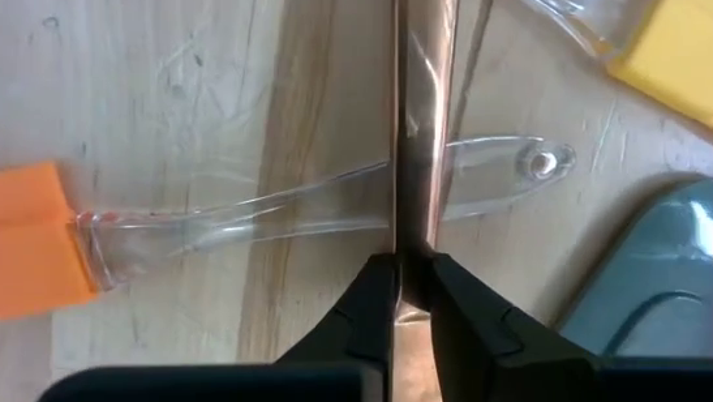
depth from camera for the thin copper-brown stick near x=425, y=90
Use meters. About 0.094 meters.
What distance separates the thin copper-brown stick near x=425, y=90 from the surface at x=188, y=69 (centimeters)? About 5.0 centimeters.
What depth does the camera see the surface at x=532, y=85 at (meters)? About 0.097 meters.
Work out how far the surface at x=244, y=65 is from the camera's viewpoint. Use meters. About 0.090 meters.
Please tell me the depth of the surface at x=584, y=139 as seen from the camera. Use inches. About 4.0 inches.
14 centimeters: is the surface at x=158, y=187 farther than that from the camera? No.
